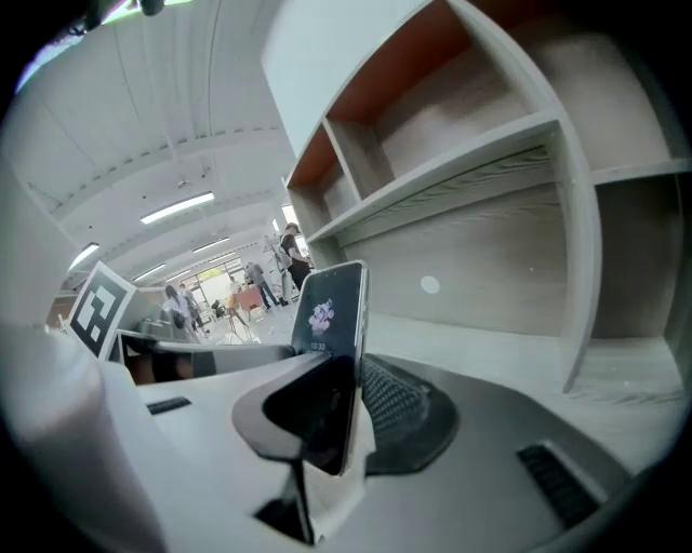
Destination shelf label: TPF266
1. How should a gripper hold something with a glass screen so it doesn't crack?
Grip it gently by its side edges and avoid pressing hard on the glass.
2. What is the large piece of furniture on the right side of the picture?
It is a wooden shelving unit with open compartments.
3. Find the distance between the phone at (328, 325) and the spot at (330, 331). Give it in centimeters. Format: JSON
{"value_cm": 0.5}
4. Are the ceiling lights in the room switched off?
No, they are on.
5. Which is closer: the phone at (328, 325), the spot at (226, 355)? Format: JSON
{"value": "spot at (226, 355)"}
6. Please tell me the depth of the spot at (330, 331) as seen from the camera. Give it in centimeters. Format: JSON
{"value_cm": 12.5}
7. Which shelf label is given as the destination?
The destination shelf label is TPF266.
